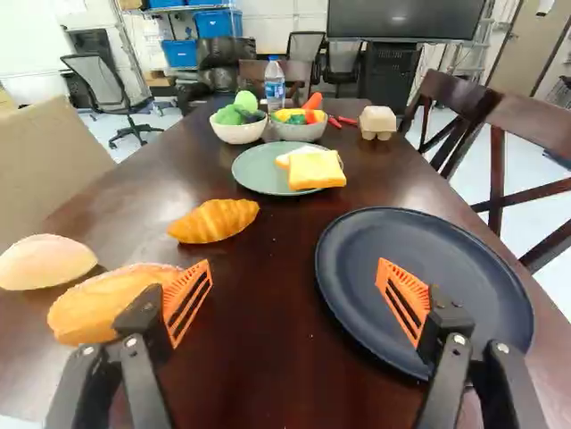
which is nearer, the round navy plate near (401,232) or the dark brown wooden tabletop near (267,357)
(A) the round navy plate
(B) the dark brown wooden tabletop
B
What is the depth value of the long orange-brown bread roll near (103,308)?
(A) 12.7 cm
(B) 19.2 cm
B
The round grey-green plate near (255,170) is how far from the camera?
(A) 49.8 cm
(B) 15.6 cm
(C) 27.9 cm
A
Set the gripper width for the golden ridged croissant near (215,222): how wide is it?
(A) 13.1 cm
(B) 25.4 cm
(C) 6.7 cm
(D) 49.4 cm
C
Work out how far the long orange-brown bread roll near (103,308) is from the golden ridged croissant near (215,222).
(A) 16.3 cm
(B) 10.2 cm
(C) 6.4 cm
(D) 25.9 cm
A
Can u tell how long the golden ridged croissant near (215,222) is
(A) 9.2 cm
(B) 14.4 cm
B
